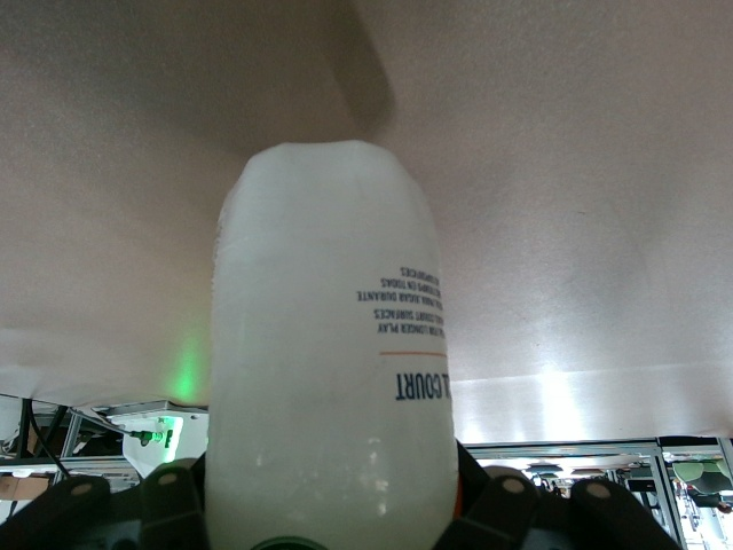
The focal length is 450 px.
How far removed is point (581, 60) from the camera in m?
0.15

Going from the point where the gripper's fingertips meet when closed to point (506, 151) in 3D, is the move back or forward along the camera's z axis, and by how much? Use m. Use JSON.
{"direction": "forward", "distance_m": 0.022}

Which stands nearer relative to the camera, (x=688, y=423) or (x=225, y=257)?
(x=225, y=257)

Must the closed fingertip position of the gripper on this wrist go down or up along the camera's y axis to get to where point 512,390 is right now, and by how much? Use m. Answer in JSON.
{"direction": "down", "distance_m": 0.088}

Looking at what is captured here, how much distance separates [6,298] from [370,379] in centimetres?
34.3

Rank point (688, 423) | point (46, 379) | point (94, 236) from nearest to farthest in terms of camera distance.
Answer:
1. point (94, 236)
2. point (46, 379)
3. point (688, 423)

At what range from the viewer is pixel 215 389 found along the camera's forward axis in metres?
0.11

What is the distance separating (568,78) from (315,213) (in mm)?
105

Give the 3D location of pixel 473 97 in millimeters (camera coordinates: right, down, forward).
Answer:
(38, -66, 161)

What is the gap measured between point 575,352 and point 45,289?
0.46 metres

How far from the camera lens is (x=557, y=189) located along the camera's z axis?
0.686 ft

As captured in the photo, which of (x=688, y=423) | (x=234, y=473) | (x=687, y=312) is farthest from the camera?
(x=688, y=423)

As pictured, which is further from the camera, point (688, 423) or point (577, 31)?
point (688, 423)

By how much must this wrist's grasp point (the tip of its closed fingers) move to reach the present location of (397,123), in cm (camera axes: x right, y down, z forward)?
(2.1, -12.3, 0.7)

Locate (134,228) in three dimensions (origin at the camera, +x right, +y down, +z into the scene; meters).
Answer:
(-0.127, -0.028, 0.239)

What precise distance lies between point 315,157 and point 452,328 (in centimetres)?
28.0

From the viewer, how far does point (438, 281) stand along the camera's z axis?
13.2 centimetres

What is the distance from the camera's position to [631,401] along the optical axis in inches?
27.40

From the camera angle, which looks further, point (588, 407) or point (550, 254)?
point (588, 407)

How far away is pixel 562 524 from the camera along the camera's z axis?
102 mm

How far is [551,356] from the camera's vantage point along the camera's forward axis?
465 millimetres

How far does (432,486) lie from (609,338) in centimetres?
36.9

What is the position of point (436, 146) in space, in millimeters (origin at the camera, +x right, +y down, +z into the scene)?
(28, -55, 183)

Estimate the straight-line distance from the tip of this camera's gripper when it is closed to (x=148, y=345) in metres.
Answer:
0.33

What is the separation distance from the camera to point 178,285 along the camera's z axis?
0.30 m

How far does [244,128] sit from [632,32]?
0.451 feet

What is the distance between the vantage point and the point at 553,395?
2.118ft
